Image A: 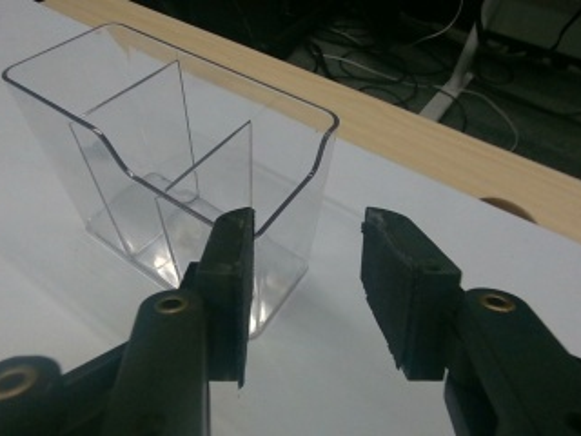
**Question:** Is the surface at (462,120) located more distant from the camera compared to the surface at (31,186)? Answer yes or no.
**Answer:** yes

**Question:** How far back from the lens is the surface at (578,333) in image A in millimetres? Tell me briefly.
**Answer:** The camera is 213 millimetres from the surface at (578,333) in image A.

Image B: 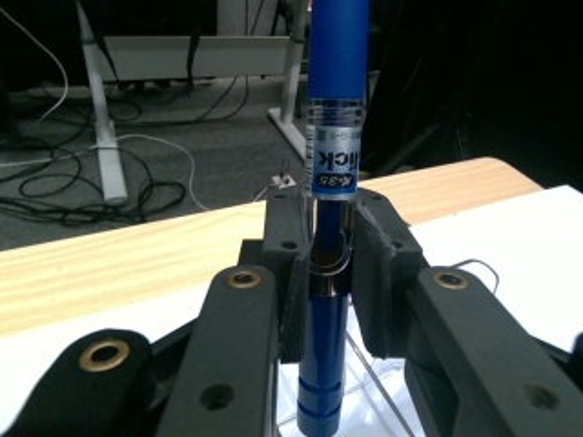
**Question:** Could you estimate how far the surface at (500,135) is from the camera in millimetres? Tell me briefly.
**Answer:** Approximately 1163 millimetres.

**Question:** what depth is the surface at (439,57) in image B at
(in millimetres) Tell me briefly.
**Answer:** It's roughly 1145 millimetres from the lens.

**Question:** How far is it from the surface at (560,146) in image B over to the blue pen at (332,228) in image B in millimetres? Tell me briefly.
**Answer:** My estimate is 1098 millimetres.

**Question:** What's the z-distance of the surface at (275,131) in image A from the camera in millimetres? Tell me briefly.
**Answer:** 173 millimetres.

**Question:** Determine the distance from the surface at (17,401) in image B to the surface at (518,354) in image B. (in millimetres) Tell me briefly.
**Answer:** 253 millimetres

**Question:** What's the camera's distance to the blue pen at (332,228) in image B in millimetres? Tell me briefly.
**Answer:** Roughly 95 millimetres.

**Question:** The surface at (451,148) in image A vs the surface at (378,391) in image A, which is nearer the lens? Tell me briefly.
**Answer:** The surface at (378,391) in image A is in front.

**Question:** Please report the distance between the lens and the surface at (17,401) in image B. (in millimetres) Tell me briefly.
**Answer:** Approximately 214 millimetres.

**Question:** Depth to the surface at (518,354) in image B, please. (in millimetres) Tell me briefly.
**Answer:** About 56 millimetres from the camera.

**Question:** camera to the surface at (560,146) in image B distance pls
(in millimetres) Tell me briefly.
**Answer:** 959 millimetres.

